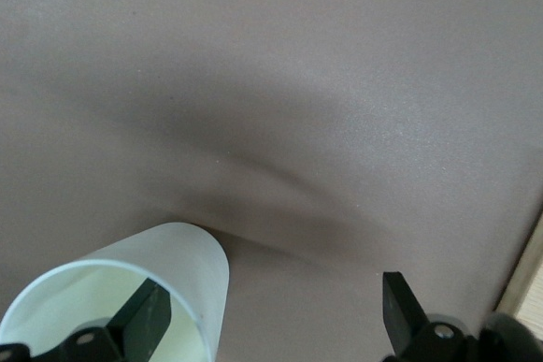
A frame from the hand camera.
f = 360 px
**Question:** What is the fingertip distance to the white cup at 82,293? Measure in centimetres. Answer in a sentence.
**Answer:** The separation between the fingertips and the white cup at 82,293 measures 8.7 centimetres.

